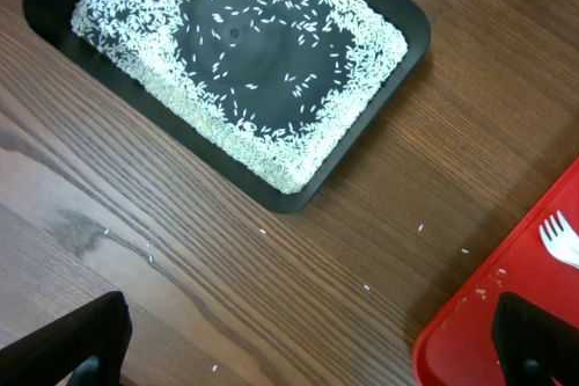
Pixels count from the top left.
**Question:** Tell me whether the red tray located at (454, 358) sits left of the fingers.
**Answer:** No.

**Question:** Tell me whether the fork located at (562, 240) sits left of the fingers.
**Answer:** No.

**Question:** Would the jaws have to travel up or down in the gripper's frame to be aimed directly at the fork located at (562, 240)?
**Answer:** Down.

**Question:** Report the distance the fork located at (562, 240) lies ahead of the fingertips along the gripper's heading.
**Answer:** 19.1 cm.

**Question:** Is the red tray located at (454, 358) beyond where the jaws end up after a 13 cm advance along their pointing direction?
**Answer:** Yes.

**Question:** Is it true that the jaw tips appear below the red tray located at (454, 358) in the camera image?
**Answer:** No.

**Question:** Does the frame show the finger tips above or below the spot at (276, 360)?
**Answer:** Above.

